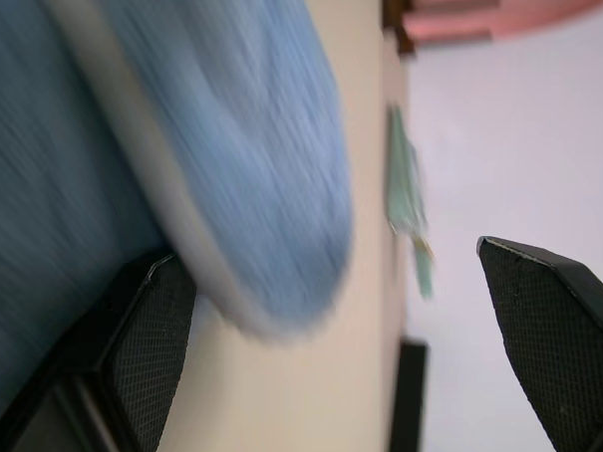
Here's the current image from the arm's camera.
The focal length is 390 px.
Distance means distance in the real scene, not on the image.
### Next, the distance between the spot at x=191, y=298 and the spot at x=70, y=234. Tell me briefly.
I'd say 2.5 centimeters.

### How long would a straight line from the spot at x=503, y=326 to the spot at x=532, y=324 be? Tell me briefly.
I get 1.2 centimeters.

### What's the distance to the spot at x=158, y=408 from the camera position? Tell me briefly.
About 6.9 centimeters.

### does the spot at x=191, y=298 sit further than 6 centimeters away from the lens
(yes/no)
Yes.

